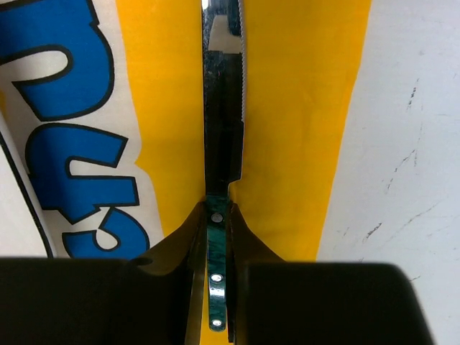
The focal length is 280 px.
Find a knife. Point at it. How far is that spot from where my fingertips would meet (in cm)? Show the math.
Where the fingertips would meet: at (218, 208), depth ≈ 14.9 cm
Knife: at (224, 52), depth ≈ 10.3 cm
Forward = object depth - fingertip depth = 10.3 - 14.9 = -4.6 cm
Right of the fingertips ≈ 0.4 cm
Down from the fingertips ≈ -6.2 cm
Distance = sqrt(forward^2 + right^2 + down^2) = sqrt((-4.6)^2 + 0.4^2 + (-6.2)^2) = 7.7 cm
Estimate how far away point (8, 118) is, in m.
0.12
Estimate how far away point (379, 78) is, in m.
0.12
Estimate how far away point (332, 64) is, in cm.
11.3
